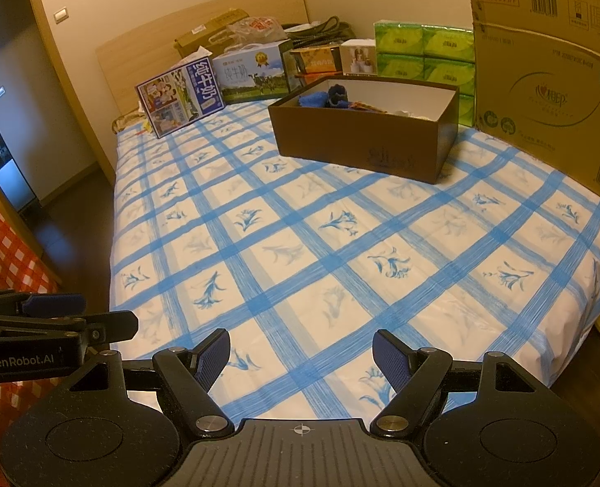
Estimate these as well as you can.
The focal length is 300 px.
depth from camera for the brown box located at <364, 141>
20.3 in or so.
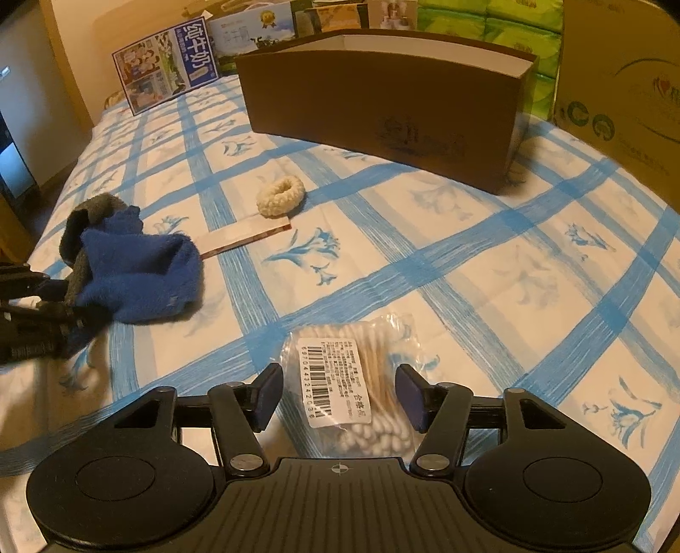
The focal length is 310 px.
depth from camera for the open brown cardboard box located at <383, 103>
10.4 in or so.
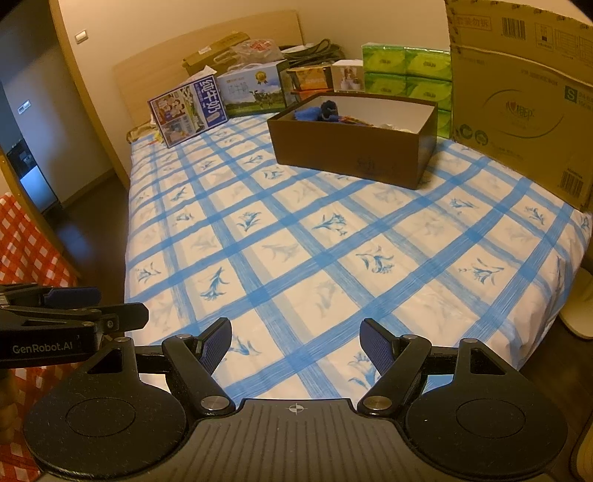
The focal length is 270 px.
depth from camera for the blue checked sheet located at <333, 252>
16.5 in or so.
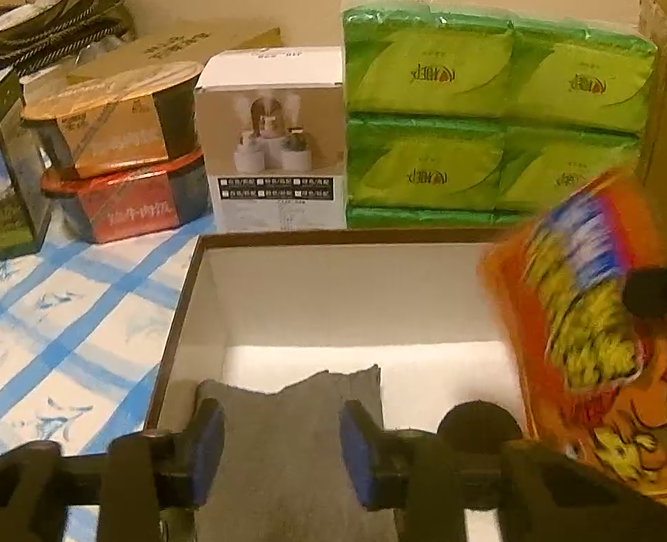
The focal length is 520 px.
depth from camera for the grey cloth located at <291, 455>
12.2 in or so.
